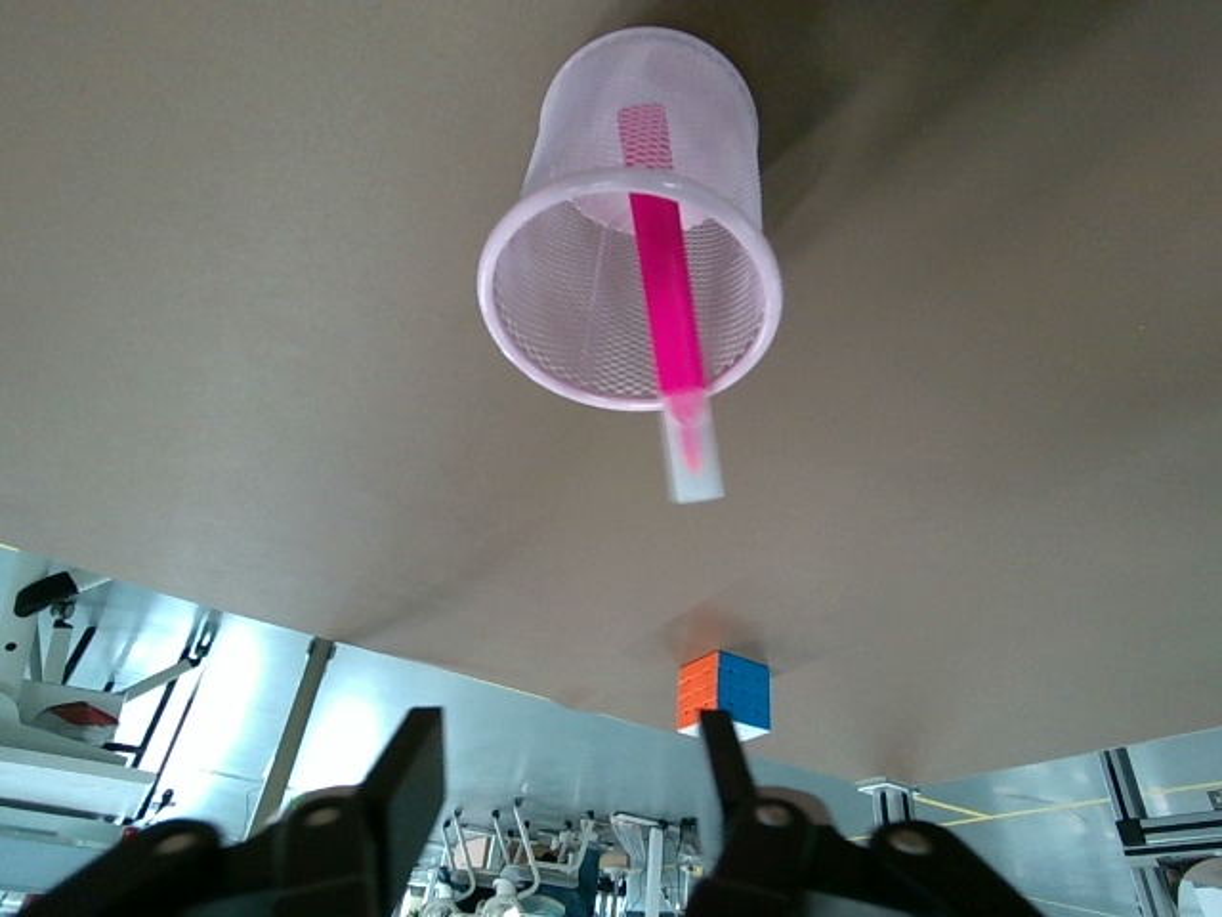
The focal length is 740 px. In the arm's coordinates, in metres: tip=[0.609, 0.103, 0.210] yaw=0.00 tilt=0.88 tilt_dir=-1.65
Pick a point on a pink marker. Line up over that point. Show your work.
Pink marker: at (673, 331)
Going straight down, the gripper lands at: (637, 176)
Gap right in the picture ≈ 0.017 m
Gap up in the picture ≈ 0.003 m
Picture right, in the arm's axes = (cos(yaw), sin(yaw)) = (cos(0.00), sin(0.00)) = (1.000, 0.000)
Picture up, in the arm's axes = (-sin(yaw), cos(yaw)) = (0.000, 1.000)
Move = gap right × picture right + gap up × picture up = 0.017 × (1.000, 0.000) + 0.003 × (0.000, 1.000) = (0.017, 0.003) m
New position = tip + move = (0.609, 0.103) + (0.017, 0.003) = (0.626, 0.106) m
Distance to move = √(0.017² + 0.003²) = 0.017 m
Lined up already (within 0.02 m)? 0.017 < 0.02, so yes
